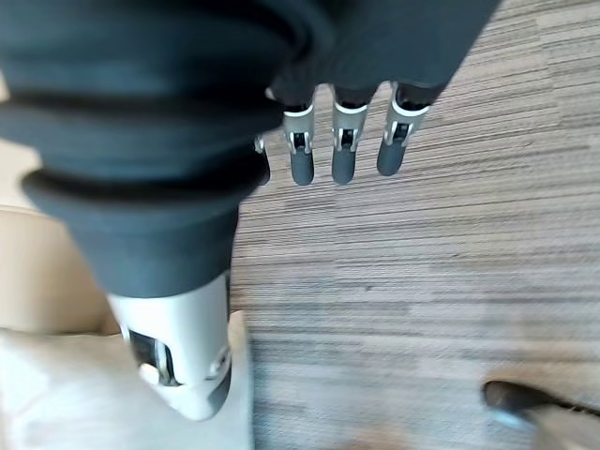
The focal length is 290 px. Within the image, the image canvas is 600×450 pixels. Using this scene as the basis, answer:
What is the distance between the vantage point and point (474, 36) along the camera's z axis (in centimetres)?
6.7

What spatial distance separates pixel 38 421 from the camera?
0.33 meters

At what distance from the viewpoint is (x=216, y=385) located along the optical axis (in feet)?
0.38

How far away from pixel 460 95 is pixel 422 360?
549 millimetres

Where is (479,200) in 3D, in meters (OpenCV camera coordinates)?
(0.369, -0.076, 0.571)

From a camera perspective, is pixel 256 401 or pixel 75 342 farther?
pixel 256 401

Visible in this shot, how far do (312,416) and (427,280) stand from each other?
346mm

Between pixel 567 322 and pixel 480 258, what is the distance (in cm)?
16.1

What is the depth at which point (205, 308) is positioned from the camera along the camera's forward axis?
0.08 meters

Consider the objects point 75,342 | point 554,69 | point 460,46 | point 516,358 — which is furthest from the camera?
point 554,69

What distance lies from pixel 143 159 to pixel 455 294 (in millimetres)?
614

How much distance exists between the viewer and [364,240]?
24.59 inches

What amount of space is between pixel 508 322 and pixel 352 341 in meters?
0.27

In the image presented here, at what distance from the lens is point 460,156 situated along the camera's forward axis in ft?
1.97

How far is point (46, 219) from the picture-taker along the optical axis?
443mm

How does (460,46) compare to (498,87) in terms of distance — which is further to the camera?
(498,87)

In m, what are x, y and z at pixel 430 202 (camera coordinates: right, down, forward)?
(0.289, -0.076, 0.599)

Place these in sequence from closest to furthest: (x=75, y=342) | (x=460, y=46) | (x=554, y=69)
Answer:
(x=460, y=46) < (x=75, y=342) < (x=554, y=69)

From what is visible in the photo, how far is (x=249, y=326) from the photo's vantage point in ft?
2.15

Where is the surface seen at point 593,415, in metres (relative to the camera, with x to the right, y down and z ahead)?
(0.469, 0.271, 0.440)

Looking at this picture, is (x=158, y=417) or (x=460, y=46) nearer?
(x=460, y=46)

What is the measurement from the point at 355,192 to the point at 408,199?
10.9cm

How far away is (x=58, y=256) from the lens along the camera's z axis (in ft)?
1.46
